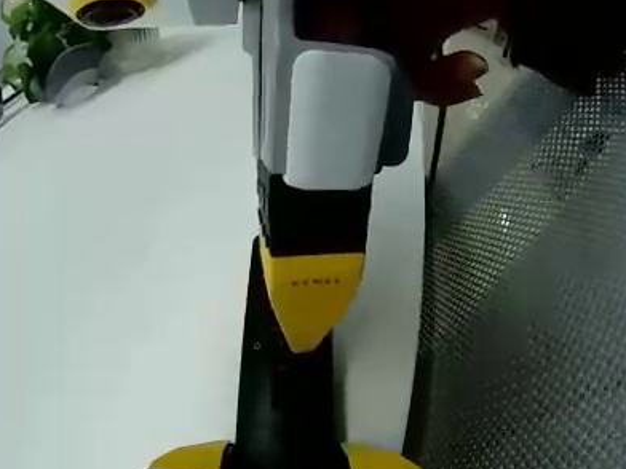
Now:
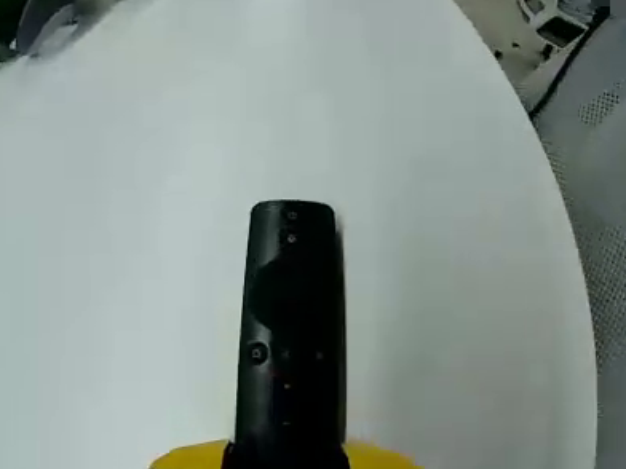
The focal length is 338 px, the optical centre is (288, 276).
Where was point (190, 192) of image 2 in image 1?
[69, 231]
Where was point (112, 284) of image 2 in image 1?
[4, 278]
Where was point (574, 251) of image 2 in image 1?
[409, 340]
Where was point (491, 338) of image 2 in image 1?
[217, 403]
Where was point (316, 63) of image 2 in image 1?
[215, 144]
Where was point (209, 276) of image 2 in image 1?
[47, 287]
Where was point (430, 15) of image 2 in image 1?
hidden
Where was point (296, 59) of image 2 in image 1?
[202, 140]
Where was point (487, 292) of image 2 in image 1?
[237, 357]
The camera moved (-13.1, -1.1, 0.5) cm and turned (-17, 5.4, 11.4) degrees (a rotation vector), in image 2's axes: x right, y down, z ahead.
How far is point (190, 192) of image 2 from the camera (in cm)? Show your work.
Same point in image 1: (69, 231)
Lens distortion: too large to triangulate
Depth ≈ 16.9 cm
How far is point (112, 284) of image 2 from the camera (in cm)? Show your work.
Same point in image 1: (4, 278)
Lens distortion: too large to triangulate
Depth ≈ 15.2 cm
